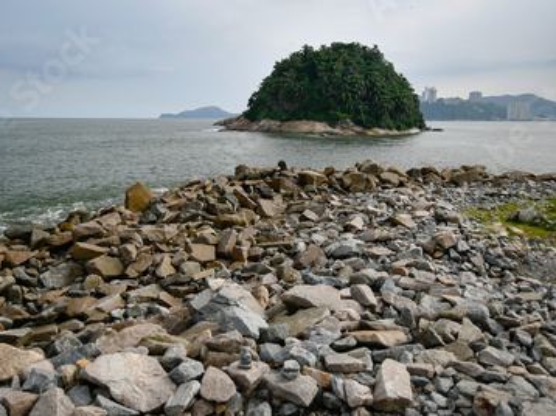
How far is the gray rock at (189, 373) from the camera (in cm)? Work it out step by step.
Opposite edges: (169, 376), (203, 366)
Actual span ≈ 37.0 cm
Span in the image = √((203 − 169)² + (376 − 366)²) = 35 px
Focal length ≈ 380 px
Depth = focal length × actual span / span in the image = 380 × 37.0 / 35 = 401.7 cm
